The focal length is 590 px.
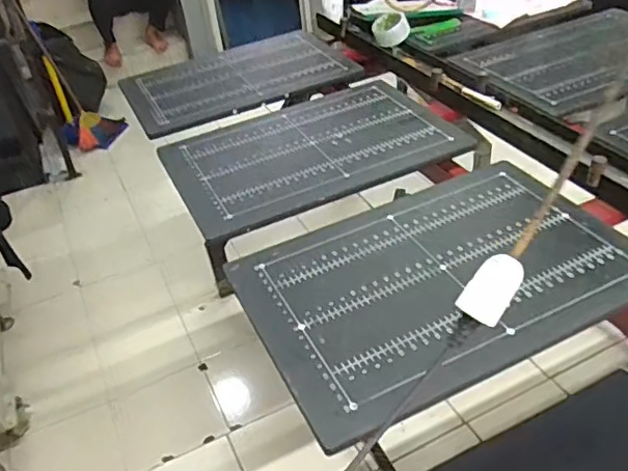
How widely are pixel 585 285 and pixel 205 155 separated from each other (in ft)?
2.73

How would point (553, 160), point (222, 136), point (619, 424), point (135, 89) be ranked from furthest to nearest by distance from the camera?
point (135, 89)
point (222, 136)
point (553, 160)
point (619, 424)

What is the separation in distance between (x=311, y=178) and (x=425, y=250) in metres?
0.34

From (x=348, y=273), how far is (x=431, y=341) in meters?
0.20

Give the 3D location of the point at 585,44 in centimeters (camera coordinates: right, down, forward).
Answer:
(76.7, -54.0, 167.3)

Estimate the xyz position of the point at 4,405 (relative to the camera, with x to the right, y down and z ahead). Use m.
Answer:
(-0.998, 0.548, 1.896)

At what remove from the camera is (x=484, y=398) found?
181.1cm

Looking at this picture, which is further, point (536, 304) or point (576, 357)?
point (576, 357)

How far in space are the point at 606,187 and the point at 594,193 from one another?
0.080 feet

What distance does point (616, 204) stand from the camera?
3.543ft

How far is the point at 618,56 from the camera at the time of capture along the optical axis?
5.217 ft

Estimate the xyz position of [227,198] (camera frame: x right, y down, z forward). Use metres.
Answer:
(-0.175, -0.075, 1.198)

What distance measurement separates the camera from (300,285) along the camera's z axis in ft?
3.15

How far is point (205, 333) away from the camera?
2.26 metres

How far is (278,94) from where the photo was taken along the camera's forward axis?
1640 mm

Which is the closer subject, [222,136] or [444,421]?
[222,136]

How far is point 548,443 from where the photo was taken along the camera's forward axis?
2.375 feet

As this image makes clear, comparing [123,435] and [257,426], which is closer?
[257,426]

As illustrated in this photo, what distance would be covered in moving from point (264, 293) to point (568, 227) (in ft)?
1.73

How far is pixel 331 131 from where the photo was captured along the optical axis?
1385 mm

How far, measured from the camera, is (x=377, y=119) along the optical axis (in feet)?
4.64

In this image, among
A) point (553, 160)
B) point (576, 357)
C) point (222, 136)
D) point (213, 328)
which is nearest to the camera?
point (553, 160)

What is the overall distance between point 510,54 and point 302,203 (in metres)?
0.87
